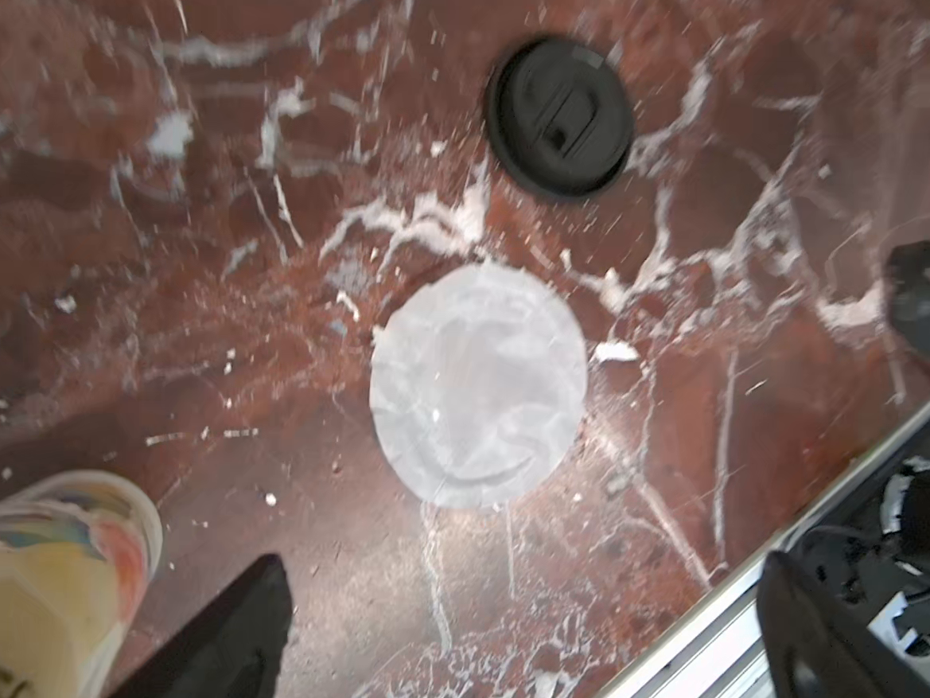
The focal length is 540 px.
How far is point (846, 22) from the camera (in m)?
0.393
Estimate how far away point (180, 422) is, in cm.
23.3
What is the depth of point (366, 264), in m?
0.264
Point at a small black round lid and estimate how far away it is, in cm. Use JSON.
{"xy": [557, 102], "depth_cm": 28.6}
